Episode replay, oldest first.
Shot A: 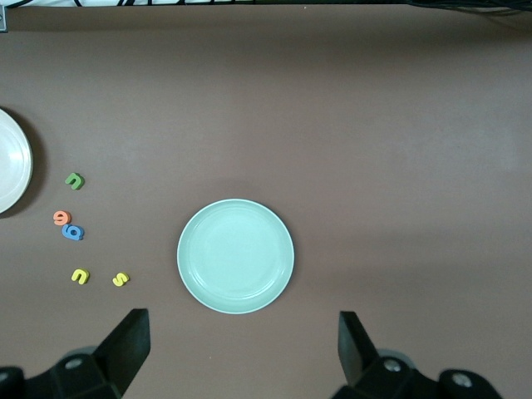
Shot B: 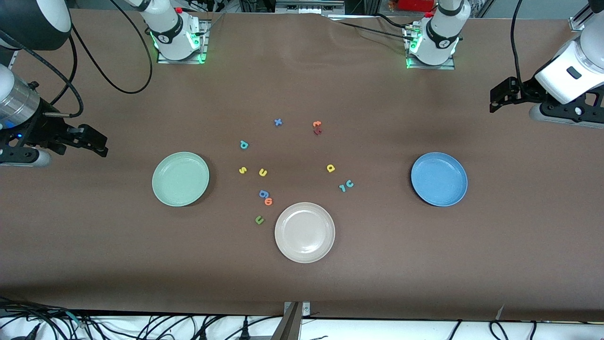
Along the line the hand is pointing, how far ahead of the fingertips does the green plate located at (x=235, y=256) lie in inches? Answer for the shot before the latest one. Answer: 15.6 inches.
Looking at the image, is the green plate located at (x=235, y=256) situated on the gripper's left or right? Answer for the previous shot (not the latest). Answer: Left.
